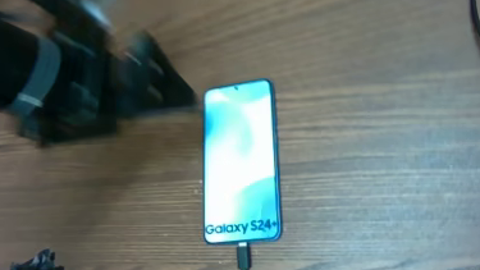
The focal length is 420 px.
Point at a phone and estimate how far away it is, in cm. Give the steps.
Location: (242, 184)
Endpoints: (235, 85), (243, 241)
Span in pixels = sqrt((243 - 235)^2 + (241 - 85)^2) = 156 px
Real span: about 15.5 cm
Distance = focal length * real span / span in pixels = 420 * 15.5 / 156 = 41.7 cm
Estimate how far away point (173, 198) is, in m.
0.417
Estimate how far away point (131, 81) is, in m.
0.308
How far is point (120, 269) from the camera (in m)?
0.410
